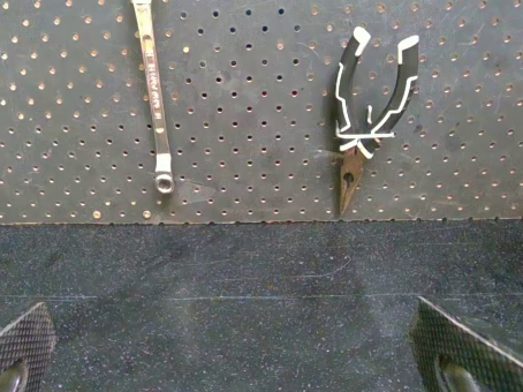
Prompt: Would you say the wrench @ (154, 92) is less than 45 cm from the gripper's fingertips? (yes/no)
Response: yes

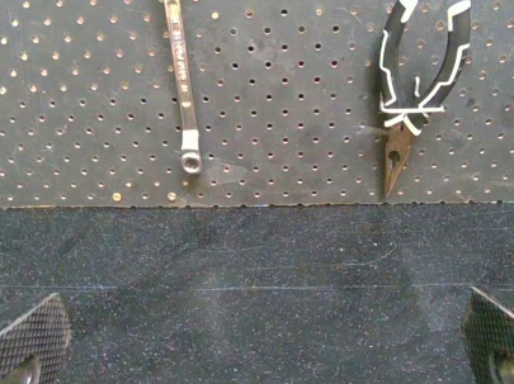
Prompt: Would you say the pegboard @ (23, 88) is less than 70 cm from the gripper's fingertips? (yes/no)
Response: yes

